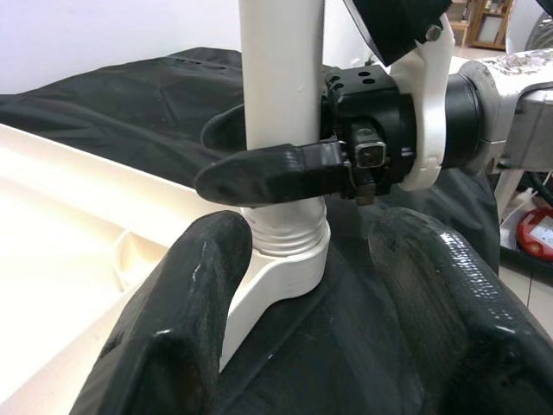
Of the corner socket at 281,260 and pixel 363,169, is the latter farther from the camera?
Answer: no
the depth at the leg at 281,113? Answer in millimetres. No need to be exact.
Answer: Maybe 150 mm.
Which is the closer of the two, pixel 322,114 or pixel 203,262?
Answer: The nearer one is pixel 203,262.
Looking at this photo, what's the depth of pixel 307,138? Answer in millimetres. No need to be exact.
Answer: Close to 158 mm.
